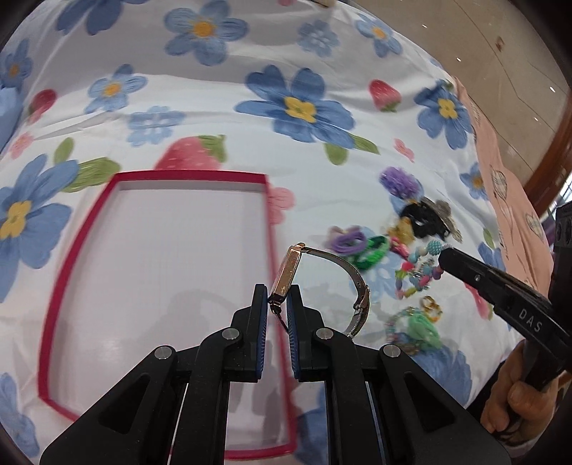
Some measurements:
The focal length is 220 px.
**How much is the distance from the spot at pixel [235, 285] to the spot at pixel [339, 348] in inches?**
5.6

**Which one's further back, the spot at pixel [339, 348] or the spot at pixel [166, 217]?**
spot at pixel [166, 217]

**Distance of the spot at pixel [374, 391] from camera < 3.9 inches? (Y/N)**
Y.

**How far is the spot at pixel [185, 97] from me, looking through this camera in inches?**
13.7

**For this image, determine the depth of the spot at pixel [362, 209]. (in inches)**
11.9

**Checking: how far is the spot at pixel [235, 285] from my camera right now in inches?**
7.8

